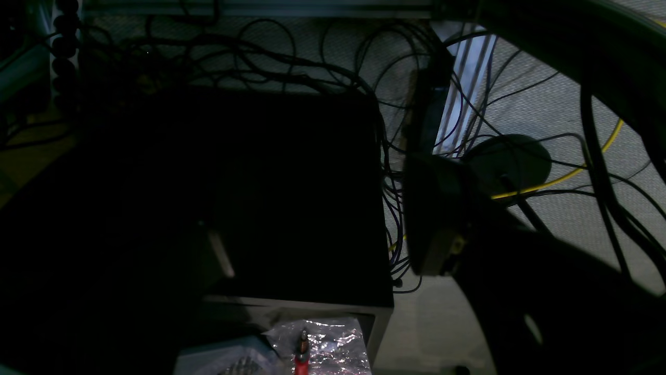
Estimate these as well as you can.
**Question:** Check whether the distance from the camera to the spot at 464,98 is below 80 centimeters. Yes or no?
**Answer:** Yes

**Question:** Relative to the camera, is the spot at 527,81 nearer than the spot at 329,306? Yes or no?
**Answer:** No

**Question:** Distance, the spot at 169,30 to the spot at 464,98? Use cm. A rough figure will do.
**Answer:** 60 centimeters

**Question:** So how far away from us is the spot at 111,29 in this picture? Use cm. A rough figure will do.
**Answer:** 56 centimeters

